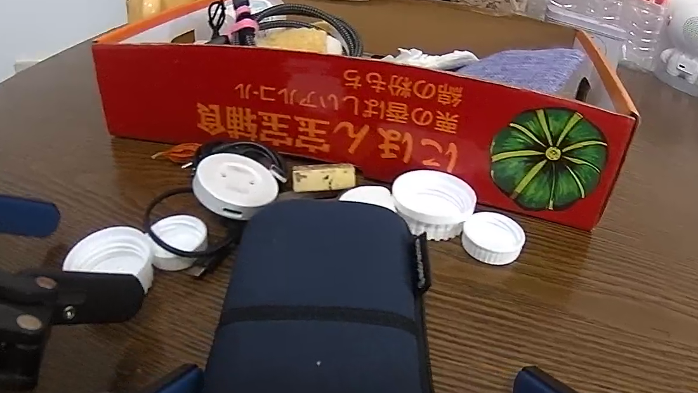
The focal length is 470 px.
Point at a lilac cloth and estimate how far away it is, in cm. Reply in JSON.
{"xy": [542, 70], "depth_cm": 25.0}
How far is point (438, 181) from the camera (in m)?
0.239
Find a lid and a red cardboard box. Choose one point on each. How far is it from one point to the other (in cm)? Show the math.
Lid: at (493, 239), depth ≈ 21.6 cm
Red cardboard box: at (546, 155), depth ≈ 21.9 cm
Offset across the image ≈ 5.1 cm
Depth offset = 21.9 − 21.6 = 0.3 cm
Straight-line distance = √(offset across the image² + depth offset²) = √(5.1² + 0.3²) = 5.1 cm
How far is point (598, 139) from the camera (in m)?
0.204
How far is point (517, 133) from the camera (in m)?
0.217
